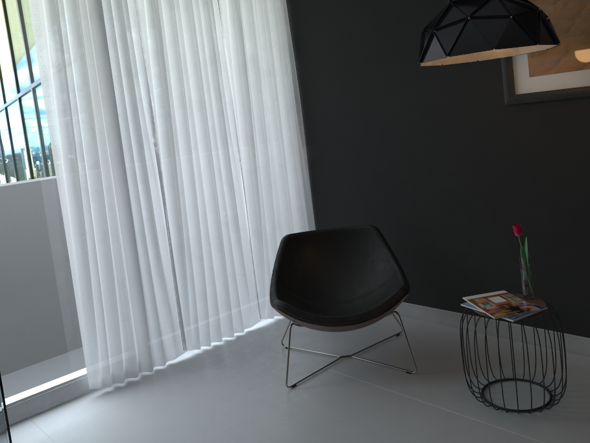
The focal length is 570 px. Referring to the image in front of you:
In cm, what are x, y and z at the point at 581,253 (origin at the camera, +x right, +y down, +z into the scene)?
(146, 16, 294)

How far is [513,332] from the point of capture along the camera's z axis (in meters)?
3.32

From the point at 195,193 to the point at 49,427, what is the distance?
149cm

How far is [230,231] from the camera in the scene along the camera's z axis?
389cm

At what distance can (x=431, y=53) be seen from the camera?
2363 mm

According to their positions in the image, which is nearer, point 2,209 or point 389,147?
point 2,209

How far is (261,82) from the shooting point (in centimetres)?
397

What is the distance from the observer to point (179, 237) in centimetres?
357

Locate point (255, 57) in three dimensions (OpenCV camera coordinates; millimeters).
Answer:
(-273, -1129, 3872)

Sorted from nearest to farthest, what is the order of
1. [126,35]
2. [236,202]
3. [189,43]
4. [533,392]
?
[533,392], [126,35], [189,43], [236,202]

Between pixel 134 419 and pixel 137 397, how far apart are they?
9.7 inches

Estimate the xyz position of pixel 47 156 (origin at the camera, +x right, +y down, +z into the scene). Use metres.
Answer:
(-1.37, -0.36, 3.15)

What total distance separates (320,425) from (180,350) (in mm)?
1268

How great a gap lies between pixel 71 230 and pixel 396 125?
6.69ft

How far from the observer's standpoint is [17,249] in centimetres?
308

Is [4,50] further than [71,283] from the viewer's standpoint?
No

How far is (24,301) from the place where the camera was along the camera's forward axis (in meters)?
3.13

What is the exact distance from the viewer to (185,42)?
141 inches

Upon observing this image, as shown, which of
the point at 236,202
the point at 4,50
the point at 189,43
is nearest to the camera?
the point at 4,50

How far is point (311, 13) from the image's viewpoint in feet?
13.0

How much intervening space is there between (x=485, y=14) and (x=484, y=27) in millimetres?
61

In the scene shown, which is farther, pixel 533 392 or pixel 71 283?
pixel 71 283

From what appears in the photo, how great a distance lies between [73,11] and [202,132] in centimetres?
104
